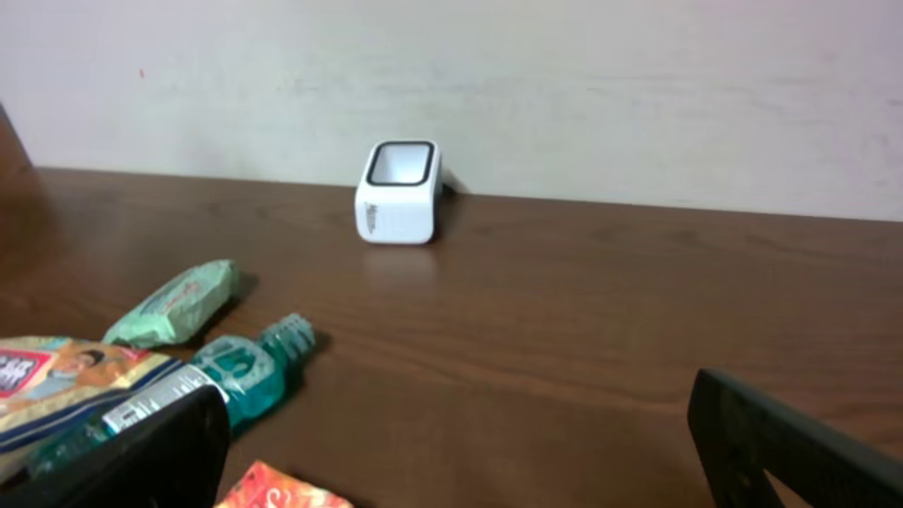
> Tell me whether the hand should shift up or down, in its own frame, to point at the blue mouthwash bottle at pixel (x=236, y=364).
Down.
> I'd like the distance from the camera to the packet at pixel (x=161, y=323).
About 36.2 centimeters.
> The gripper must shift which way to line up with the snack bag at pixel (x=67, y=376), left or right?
Left.
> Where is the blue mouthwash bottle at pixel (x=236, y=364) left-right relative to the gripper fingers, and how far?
14.4 centimeters left.
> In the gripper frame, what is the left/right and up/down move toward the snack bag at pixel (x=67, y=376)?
26.1 centimeters left / 13.4 centimeters down.
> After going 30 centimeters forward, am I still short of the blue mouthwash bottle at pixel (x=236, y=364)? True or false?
False.
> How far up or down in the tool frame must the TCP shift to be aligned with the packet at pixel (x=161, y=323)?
13.1 centimeters down.
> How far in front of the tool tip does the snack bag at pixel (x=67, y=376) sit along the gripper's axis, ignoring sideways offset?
About 17.2 centimeters.
